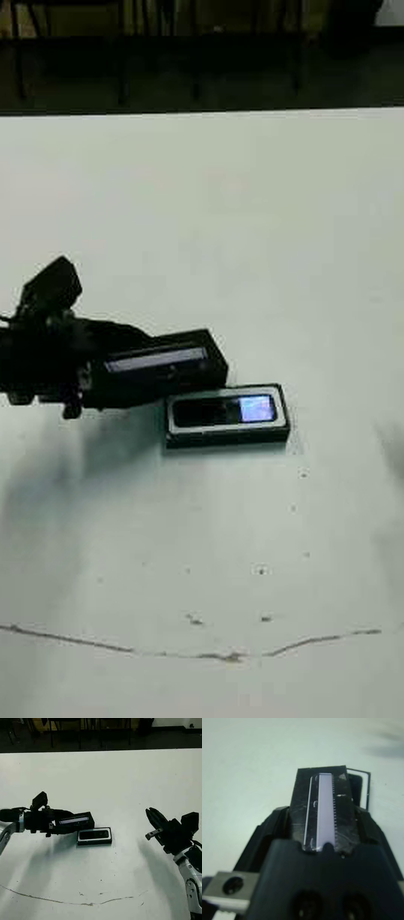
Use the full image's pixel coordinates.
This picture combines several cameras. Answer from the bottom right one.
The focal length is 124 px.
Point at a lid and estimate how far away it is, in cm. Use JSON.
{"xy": [322, 812], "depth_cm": 9.3}
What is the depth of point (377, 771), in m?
0.231
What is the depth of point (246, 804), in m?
0.188
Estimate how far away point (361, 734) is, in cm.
29.1
